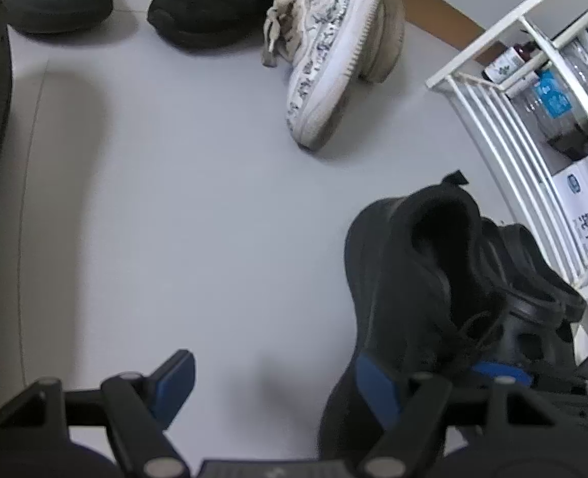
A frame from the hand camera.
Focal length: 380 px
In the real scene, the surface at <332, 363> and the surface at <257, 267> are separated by 9.3 cm, point to point.
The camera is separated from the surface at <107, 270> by 22.3 cm.
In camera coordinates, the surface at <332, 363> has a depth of 27.5 cm.
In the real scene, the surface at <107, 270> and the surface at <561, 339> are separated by 44.9 cm, point to point.
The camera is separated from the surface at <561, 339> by 33.5 cm.
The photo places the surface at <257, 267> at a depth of 27.6 cm.
